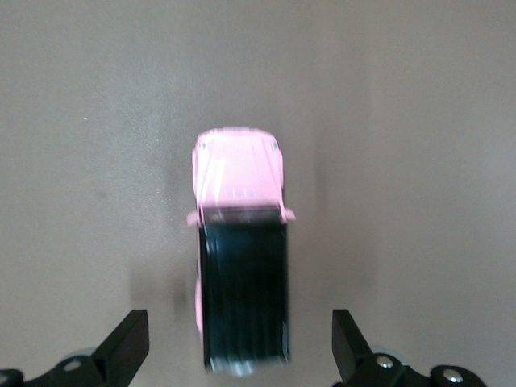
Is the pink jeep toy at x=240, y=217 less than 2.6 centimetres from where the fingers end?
no
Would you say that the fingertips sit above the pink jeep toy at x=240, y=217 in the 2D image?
no
